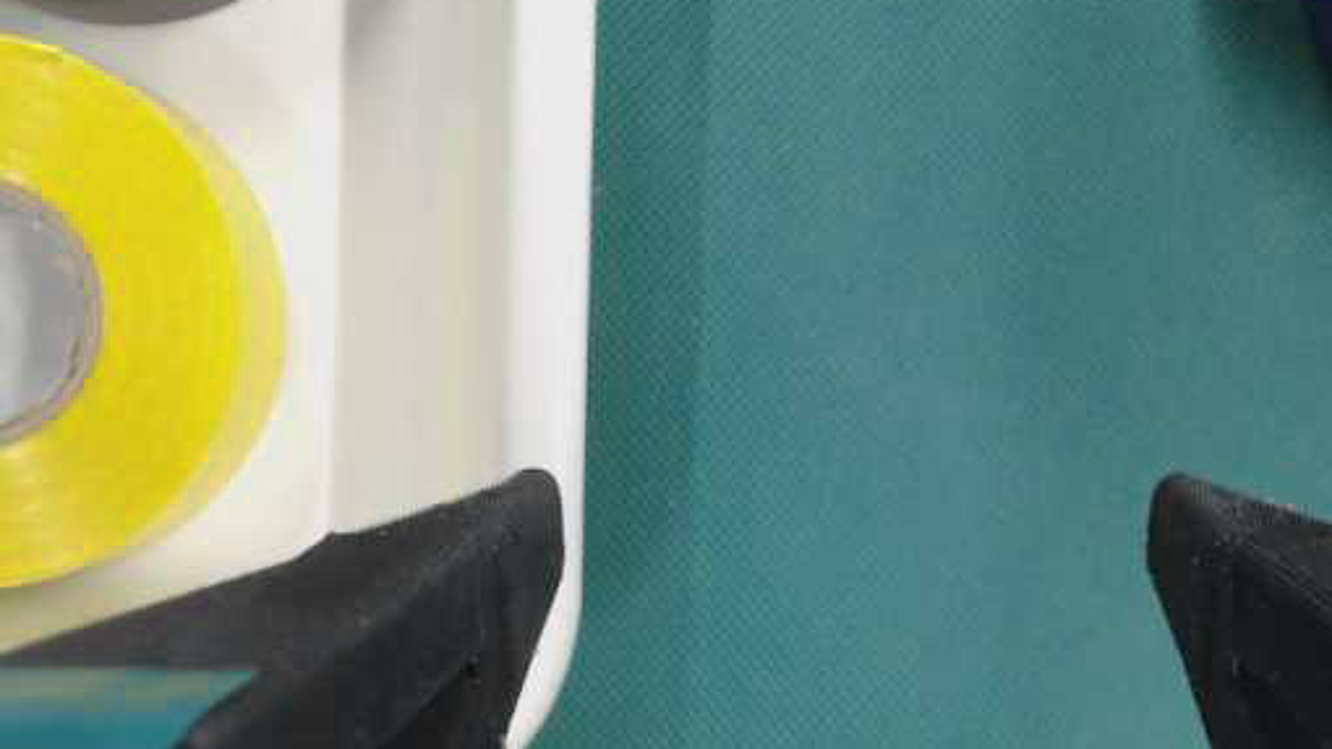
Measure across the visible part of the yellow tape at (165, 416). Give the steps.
True span ≈ 6.0 cm
Edge pixels: (142, 95), (142, 541)
Apparent span = 541 - 95 = 446 px
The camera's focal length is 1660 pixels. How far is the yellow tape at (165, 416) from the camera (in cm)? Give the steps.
Depth = focal length * true span / apparent span = 1660 * 6.0 / 446 = 22.3 cm
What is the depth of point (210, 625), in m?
0.116
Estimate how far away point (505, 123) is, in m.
0.202
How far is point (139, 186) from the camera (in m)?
0.220
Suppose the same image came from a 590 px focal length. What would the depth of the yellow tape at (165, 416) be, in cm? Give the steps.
Depth = focal length * true span / apparent span = 590 * 6.0 / 446 = 7.9 cm
